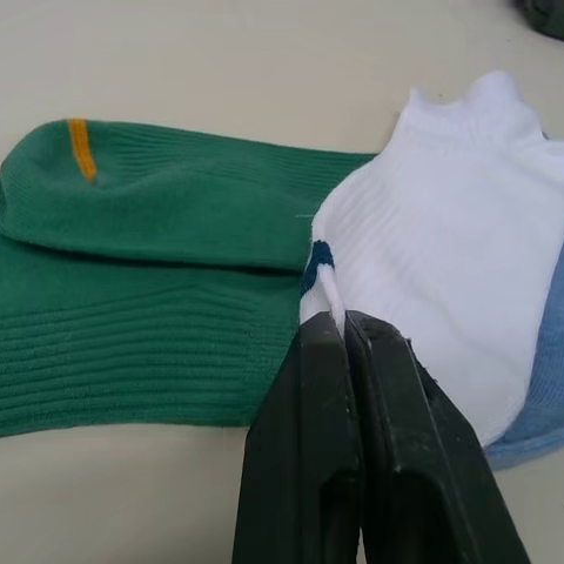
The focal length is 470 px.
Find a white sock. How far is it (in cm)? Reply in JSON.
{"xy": [443, 234], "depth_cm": 15.7}
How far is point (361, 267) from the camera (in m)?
0.137
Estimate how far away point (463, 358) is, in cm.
12.6
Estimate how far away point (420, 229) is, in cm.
15.6
